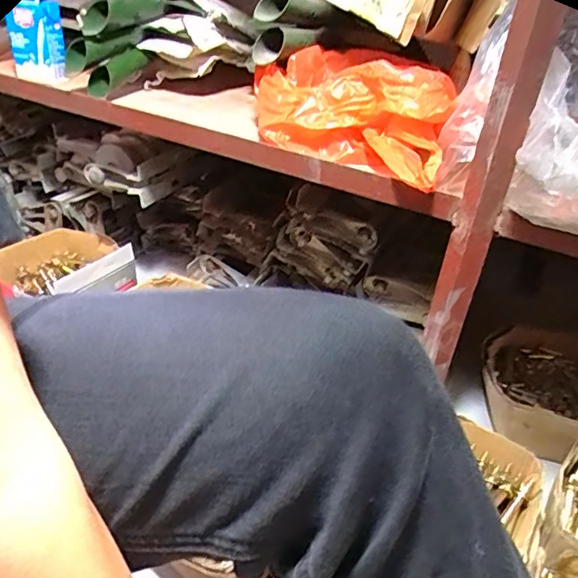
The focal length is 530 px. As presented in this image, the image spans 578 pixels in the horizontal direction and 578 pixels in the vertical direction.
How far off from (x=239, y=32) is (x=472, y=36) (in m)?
0.34

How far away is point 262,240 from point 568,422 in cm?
46.8

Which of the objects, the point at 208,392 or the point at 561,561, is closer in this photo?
the point at 208,392

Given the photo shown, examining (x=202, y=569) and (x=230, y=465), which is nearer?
(x=230, y=465)

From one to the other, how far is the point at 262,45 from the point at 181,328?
0.46 metres

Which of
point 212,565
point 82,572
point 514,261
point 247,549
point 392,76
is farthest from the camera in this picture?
point 514,261

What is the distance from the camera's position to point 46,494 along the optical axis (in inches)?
7.30

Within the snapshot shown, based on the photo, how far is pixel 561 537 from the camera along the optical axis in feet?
1.66

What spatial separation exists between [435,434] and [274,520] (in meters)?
0.07

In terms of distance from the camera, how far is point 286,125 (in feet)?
1.88

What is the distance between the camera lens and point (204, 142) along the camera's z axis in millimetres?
642

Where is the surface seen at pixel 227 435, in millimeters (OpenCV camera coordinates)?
(-23, 55, 201)

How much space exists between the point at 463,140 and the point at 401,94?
7.3cm

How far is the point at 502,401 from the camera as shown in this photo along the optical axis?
65.9 centimetres

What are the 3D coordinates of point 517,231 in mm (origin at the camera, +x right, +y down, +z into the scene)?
(213, -53, 497)

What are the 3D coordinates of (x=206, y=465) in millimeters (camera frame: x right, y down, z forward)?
(-32, 68, 205)

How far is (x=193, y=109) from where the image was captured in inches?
33.07

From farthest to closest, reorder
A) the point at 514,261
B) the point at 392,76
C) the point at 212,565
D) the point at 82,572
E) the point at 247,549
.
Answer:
the point at 514,261, the point at 392,76, the point at 212,565, the point at 247,549, the point at 82,572

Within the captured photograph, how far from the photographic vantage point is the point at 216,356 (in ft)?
0.68

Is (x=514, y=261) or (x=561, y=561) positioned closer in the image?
(x=561, y=561)

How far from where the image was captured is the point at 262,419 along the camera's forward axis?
0.20 m

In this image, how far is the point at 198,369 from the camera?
8.14 inches

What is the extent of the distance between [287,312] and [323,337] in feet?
0.07
